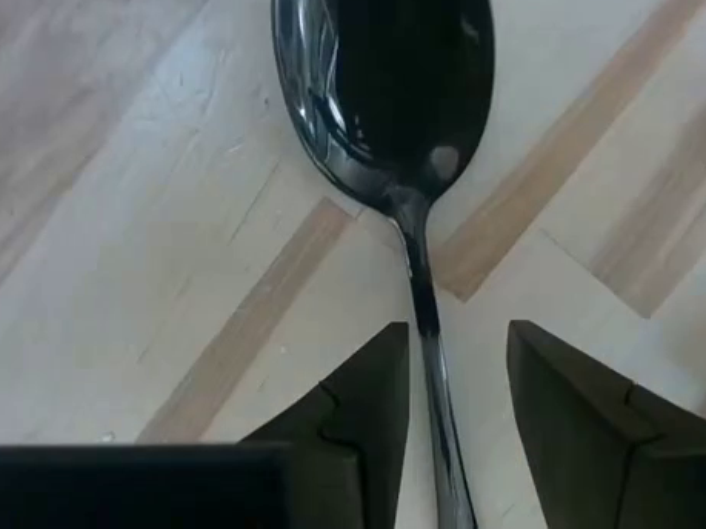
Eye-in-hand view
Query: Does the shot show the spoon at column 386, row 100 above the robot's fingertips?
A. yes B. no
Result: A.
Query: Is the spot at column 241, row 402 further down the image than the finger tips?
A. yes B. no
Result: A.
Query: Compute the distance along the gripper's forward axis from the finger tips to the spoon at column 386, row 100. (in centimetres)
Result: 1.3 centimetres.
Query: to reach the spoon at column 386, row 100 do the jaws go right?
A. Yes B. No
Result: B.
